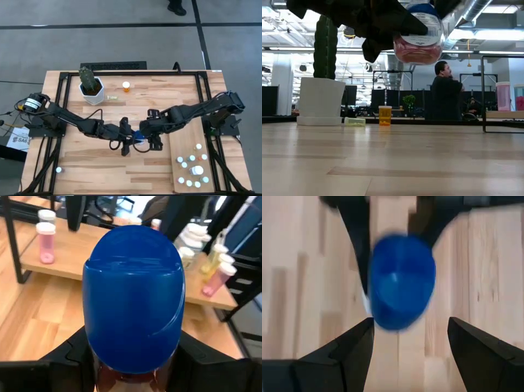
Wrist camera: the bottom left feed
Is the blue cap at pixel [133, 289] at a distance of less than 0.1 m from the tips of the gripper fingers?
Yes.
